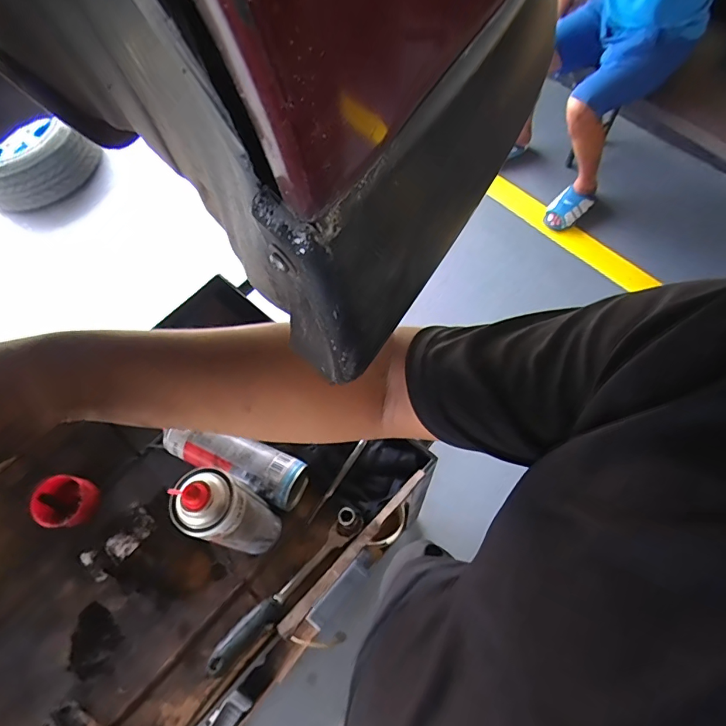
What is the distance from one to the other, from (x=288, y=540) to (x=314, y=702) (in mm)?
821

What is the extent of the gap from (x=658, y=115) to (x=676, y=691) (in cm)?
177.7

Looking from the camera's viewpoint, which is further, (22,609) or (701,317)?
(22,609)

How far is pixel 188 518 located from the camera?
0.43m

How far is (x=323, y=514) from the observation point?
611 mm

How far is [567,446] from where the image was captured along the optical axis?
0.817ft

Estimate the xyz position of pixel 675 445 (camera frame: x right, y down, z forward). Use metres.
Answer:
(0.139, 0.036, 0.204)

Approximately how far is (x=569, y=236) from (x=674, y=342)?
161.8cm

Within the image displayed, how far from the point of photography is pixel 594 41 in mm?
1474

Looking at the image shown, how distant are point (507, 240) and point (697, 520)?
1527 millimetres

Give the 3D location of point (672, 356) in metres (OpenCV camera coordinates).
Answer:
(0.145, -0.003, 0.215)

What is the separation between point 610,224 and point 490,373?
1.83m

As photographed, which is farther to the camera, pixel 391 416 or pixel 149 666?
pixel 149 666

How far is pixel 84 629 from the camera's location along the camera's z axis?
57.6cm

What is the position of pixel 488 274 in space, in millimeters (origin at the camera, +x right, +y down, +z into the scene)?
(455, -322, 1667)

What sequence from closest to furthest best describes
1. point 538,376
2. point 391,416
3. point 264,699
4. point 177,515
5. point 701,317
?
point 701,317
point 538,376
point 391,416
point 177,515
point 264,699

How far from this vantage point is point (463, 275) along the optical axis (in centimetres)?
167.6

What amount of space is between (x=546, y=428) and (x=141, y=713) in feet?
1.89

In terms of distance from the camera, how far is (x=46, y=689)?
543mm

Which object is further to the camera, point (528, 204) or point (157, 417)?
point (528, 204)

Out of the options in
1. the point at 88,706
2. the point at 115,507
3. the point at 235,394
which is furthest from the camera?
the point at 115,507

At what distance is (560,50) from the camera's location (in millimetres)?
1440

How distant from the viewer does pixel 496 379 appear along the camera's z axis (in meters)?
0.29
